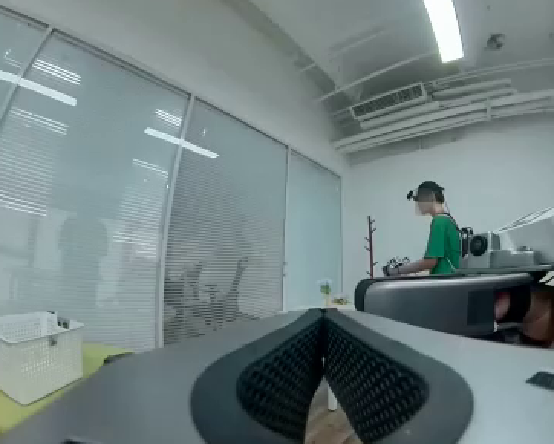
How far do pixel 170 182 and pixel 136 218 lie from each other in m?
0.305

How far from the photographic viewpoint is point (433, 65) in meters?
1.886

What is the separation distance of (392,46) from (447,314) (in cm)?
280.1

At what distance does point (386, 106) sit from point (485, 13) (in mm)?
1413

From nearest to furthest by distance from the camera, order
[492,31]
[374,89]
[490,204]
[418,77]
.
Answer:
[492,31]
[490,204]
[418,77]
[374,89]

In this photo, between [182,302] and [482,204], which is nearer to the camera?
[182,302]

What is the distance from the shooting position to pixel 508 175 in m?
1.753

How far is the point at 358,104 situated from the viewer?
7.445 ft

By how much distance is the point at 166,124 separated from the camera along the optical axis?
4.704ft

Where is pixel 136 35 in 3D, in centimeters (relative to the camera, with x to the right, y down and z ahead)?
(-103.2, -122.8, 122.4)

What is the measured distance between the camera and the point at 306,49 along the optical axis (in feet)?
6.566

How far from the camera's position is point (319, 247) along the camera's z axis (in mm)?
2488

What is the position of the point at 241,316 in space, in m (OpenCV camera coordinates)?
(-0.284, 0.715, 1.739)

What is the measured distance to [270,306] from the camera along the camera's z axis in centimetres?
194.0

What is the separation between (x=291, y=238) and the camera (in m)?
2.194

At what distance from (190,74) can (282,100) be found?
102.1 cm

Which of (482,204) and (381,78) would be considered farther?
(381,78)

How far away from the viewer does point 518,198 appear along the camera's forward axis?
1669 mm

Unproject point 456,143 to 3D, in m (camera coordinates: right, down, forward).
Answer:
(2.186, -0.949, 2.188)

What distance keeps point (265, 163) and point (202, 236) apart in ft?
2.846

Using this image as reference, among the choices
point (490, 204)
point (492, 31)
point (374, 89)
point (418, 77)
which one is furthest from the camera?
point (374, 89)

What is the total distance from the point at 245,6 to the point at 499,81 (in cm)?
276.2

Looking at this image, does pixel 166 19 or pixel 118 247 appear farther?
pixel 166 19
